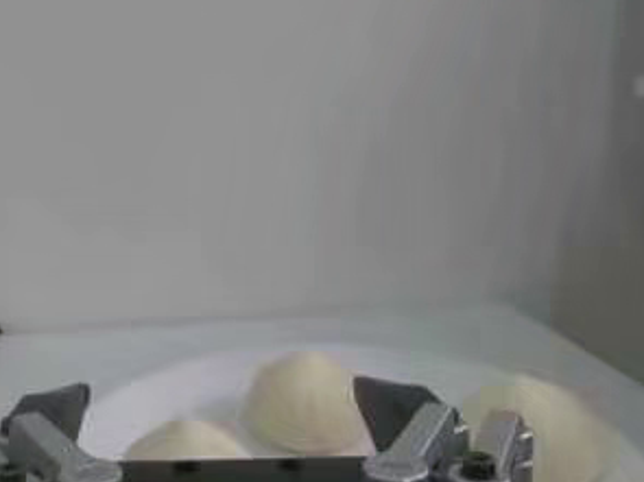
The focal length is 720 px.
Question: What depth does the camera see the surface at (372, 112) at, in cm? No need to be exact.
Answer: Around 71 centimetres

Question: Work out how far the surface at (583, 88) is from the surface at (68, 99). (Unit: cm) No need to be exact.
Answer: Around 50 centimetres

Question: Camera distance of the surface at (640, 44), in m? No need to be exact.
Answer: Around 0.76 metres

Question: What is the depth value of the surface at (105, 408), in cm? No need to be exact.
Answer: Around 46 centimetres

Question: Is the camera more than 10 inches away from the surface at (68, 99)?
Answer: Yes

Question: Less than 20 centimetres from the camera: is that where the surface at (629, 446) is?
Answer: No

